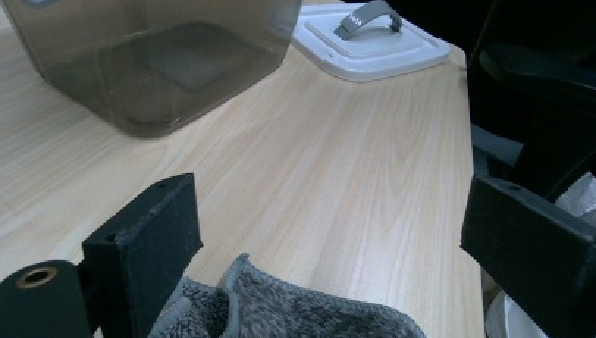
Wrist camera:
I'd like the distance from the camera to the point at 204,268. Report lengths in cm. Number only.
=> 17.5
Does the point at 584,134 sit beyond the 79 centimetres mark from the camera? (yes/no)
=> No.
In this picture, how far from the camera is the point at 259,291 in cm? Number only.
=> 15.9
